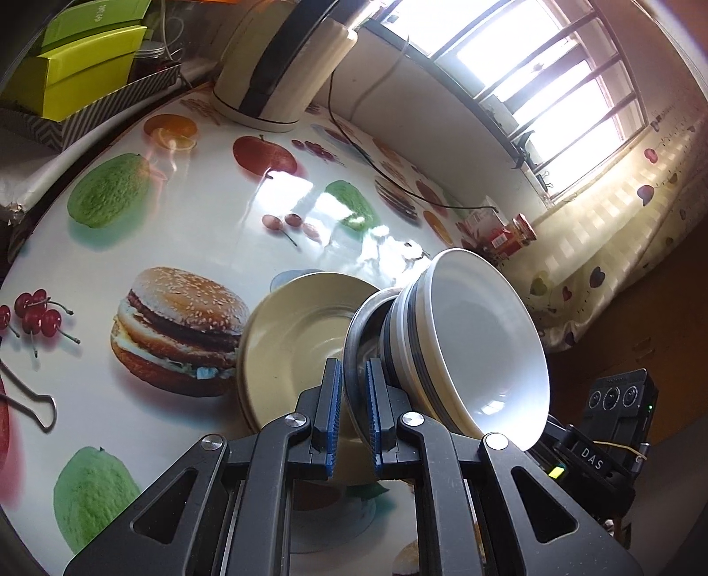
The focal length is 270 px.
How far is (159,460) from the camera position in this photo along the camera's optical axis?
4.06 inches

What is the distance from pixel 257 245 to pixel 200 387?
0.12 m

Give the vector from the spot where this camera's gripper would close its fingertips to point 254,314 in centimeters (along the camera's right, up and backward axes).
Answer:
(-5.8, 2.5, -2.3)

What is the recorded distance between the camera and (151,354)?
0.422 feet

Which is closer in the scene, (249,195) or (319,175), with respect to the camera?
(249,195)

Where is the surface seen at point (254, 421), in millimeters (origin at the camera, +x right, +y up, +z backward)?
(-51, -65, -126)

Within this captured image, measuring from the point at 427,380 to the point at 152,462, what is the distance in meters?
0.15

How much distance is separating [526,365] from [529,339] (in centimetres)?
1.7

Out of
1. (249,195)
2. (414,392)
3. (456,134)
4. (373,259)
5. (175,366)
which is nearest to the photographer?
(414,392)

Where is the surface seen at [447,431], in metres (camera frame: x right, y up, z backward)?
(0.028, -0.040, -0.071)

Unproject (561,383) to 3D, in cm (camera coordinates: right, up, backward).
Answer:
(87.8, -35.6, -85.0)

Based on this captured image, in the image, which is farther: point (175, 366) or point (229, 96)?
point (229, 96)

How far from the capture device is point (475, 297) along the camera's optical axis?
148 millimetres

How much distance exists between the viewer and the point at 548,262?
58.5 centimetres

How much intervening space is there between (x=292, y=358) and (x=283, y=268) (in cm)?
8.5

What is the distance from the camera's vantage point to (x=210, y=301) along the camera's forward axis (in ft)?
0.55

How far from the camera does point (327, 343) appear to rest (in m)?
0.18

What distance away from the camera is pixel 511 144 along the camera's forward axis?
20.12 inches

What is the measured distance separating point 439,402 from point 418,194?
48.4 centimetres

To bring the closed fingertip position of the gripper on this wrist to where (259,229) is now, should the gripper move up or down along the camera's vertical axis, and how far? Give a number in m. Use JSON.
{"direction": "up", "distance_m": 0.094}

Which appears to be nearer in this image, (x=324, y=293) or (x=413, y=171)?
(x=324, y=293)

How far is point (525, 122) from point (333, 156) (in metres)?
0.51

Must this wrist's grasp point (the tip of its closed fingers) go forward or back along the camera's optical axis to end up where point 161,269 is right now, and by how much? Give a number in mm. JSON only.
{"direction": "forward", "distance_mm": 23}

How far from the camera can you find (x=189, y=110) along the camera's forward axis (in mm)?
230

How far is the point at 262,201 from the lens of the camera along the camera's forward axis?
9.37 inches

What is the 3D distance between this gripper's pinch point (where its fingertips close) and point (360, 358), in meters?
0.008

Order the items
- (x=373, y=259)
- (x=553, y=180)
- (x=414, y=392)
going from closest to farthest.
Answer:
1. (x=414, y=392)
2. (x=373, y=259)
3. (x=553, y=180)
